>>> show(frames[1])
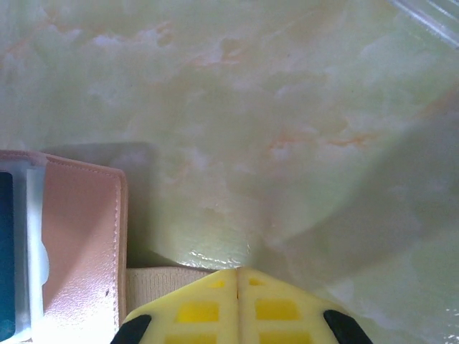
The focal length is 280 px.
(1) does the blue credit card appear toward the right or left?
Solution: left
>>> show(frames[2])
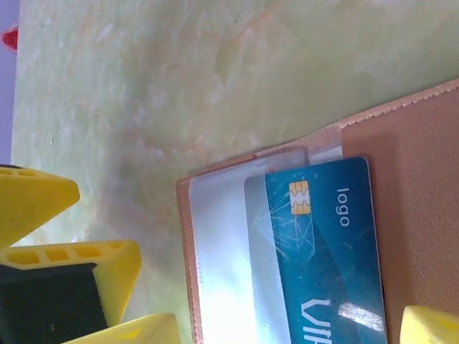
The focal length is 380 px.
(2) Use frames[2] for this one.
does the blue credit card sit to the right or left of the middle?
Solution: right
